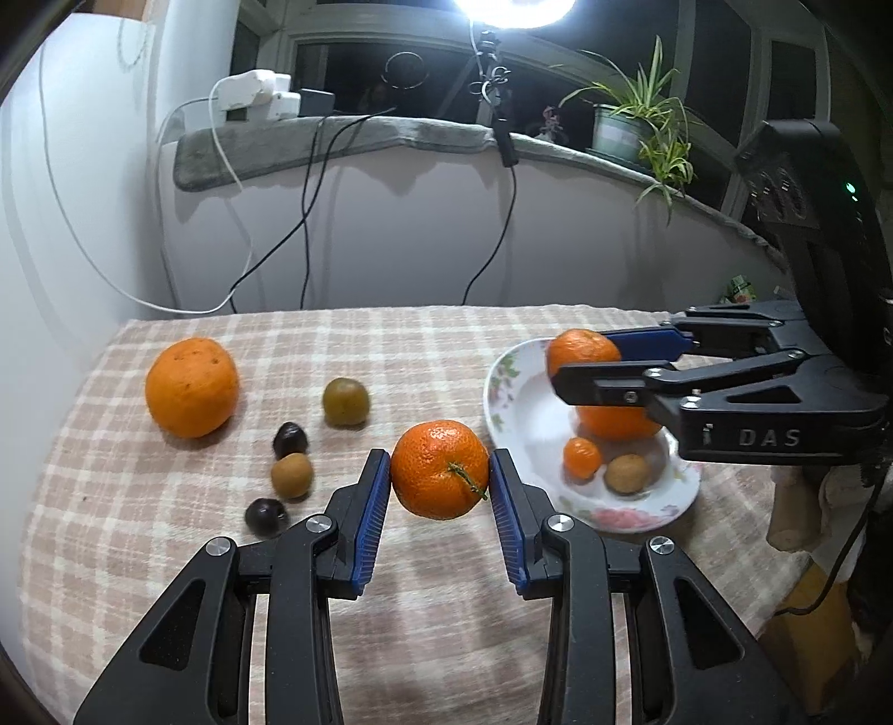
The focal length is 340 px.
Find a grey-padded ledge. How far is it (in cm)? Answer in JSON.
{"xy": [346, 139], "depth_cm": 34.4}
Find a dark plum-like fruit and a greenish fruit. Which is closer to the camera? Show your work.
Dark plum-like fruit: pixel (289, 437), depth ~ 19.2 cm
Greenish fruit: pixel (346, 401), depth ~ 21.6 cm
Depths: 19.2 < 21.6
Closer to the camera: dark plum-like fruit
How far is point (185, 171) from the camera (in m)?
0.295
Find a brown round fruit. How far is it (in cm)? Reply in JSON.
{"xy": [291, 474], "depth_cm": 17.3}
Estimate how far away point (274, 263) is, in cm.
43.6
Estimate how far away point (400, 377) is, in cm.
27.2
